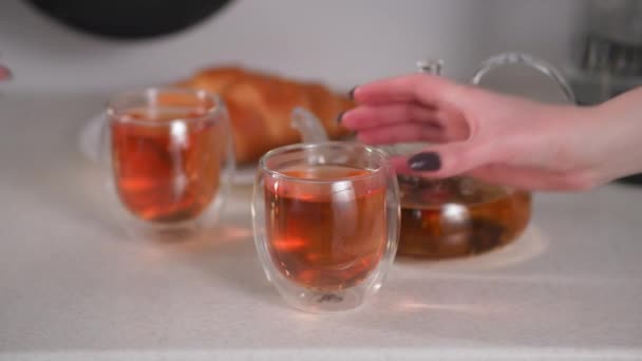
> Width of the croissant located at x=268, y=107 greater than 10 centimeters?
no
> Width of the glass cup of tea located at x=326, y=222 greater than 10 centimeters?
no
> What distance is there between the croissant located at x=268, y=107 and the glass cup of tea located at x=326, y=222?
That's roughly 29.6 centimeters.
